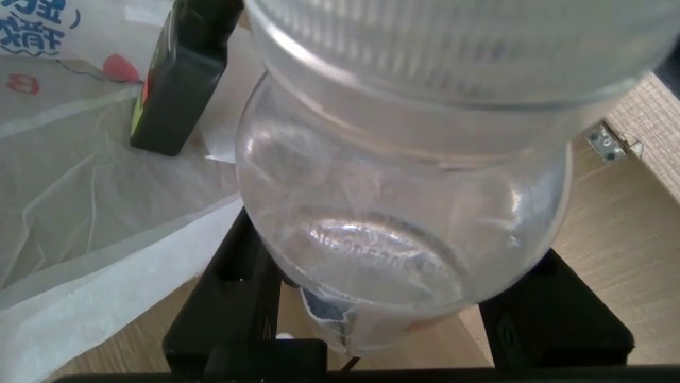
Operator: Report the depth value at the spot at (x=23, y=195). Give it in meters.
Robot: I'd say 0.197 m.
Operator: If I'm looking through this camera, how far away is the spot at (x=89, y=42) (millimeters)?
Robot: Approximately 258 mm.
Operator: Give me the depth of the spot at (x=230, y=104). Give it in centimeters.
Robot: The camera is 30.6 cm from the spot at (x=230, y=104).
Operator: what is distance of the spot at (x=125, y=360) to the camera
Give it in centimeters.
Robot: 18.9 cm, roughly.
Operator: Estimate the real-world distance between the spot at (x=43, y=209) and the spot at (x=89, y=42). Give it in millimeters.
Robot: Estimated: 135 mm.
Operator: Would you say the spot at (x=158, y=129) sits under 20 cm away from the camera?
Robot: Nope
